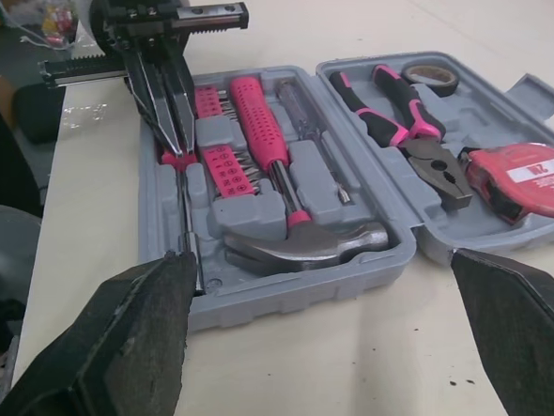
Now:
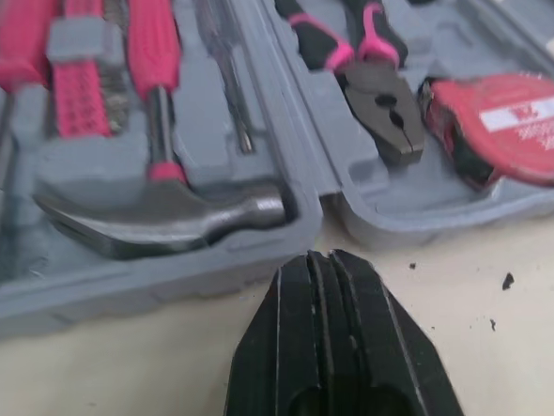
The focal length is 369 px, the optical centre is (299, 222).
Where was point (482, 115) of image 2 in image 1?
[508, 172]
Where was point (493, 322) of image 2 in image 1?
hidden
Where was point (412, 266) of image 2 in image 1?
hidden
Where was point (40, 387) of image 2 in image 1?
[226, 370]
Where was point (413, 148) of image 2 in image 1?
[465, 196]
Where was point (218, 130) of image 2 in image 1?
[328, 188]
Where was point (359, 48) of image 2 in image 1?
[411, 129]
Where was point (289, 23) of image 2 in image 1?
[357, 114]
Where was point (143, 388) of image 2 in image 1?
[298, 368]
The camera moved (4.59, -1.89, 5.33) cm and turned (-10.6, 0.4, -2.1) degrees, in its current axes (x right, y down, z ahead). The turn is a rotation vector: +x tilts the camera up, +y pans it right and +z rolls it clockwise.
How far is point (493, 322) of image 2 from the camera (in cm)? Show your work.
Same point in image 1: hidden, so can't triangulate
Estimated depth ~ 13.7 cm
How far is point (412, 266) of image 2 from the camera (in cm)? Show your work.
Same point in image 1: hidden, so can't triangulate
Estimated depth ~ 15.1 cm
